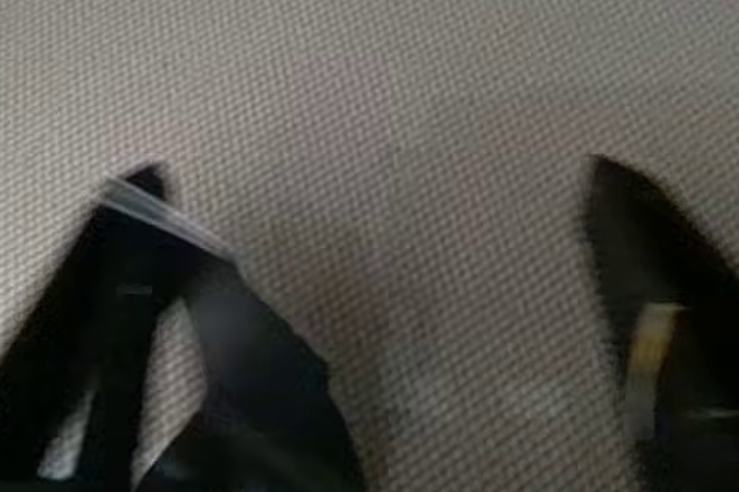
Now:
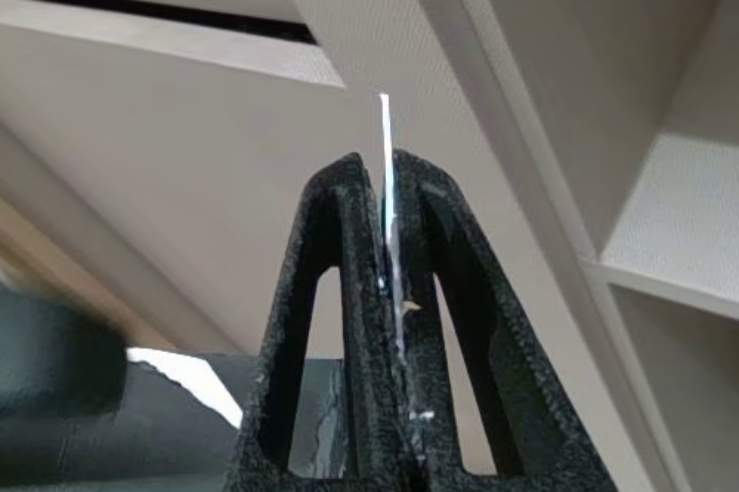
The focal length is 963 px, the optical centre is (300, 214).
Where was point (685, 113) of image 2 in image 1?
out of view
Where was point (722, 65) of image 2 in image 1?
out of view
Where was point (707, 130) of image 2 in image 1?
out of view
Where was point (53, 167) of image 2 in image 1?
out of view
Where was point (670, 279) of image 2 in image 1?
out of view
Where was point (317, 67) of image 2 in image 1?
out of view
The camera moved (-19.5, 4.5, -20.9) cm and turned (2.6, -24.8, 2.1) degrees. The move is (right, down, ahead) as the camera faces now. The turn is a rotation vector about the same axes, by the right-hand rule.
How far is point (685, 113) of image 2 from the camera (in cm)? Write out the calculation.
Same point in image 1: out of view, so can't triangulate
Depth ≈ 39.4 cm
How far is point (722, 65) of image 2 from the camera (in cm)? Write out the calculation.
Same point in image 1: out of view, so can't triangulate
Depth ≈ 39.9 cm
